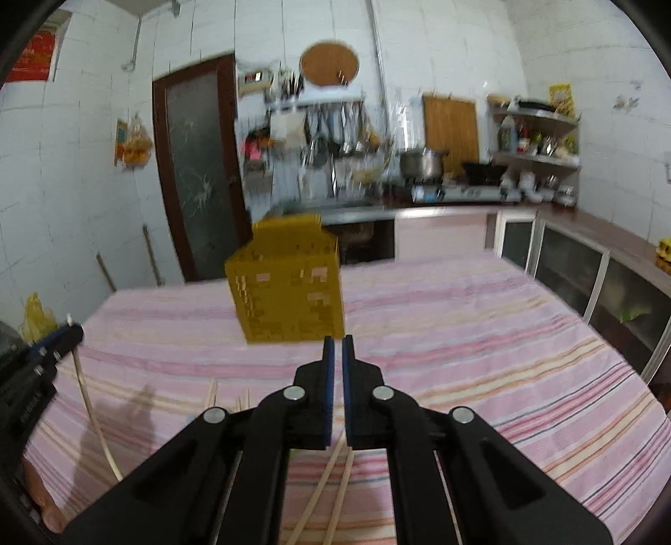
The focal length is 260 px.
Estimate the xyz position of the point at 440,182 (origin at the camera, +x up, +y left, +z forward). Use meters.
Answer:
(0.480, -0.538, 1.204)

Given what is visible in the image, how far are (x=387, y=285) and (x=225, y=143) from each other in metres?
1.48

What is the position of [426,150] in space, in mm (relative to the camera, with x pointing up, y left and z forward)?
(622, -448, 1125)

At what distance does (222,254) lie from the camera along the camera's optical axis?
5.628 ft

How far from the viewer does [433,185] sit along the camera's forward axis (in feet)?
3.85

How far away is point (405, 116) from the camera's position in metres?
1.38

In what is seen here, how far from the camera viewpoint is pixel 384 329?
368 millimetres

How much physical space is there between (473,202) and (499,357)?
1.11 m

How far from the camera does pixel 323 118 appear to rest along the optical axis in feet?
4.31

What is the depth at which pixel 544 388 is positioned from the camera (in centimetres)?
21.0

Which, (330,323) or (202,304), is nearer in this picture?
(330,323)

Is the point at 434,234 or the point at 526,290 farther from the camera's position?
the point at 434,234

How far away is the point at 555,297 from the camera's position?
34.7 cm

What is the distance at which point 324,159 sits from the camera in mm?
1386

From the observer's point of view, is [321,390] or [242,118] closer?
[321,390]

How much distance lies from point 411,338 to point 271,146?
1.44m

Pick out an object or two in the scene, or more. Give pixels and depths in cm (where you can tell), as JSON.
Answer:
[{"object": "holder", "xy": [289, 289], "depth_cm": 33.0}, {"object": "chopstick", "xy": [87, 402]}]

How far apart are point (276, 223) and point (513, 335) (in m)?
0.39
